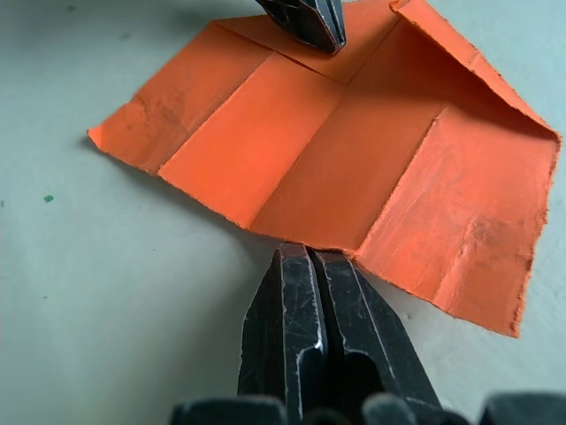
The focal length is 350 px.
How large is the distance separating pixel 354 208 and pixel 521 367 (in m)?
0.06

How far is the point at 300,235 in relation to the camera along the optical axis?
0.10 meters

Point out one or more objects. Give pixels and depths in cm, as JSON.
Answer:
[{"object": "sheet", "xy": [292, 150], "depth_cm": 12.1}]

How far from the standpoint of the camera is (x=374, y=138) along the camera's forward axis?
4.46 inches

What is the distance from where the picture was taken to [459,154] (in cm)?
10.8

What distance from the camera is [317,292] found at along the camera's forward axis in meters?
0.07

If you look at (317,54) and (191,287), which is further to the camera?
(317,54)

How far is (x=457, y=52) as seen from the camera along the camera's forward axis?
0.12m

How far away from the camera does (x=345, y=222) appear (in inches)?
3.83

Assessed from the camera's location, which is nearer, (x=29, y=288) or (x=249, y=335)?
(x=249, y=335)

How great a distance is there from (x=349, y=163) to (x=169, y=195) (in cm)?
6.0

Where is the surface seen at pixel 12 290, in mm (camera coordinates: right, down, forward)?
(-80, 24, 101)

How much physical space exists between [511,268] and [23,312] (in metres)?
0.14

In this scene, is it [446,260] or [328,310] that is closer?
[328,310]

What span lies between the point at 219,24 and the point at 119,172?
0.08 m

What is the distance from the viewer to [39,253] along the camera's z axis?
4.22 inches

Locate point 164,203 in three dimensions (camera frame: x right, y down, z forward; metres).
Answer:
(-0.039, -0.002, 0.114)

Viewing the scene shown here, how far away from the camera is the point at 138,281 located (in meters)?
0.10
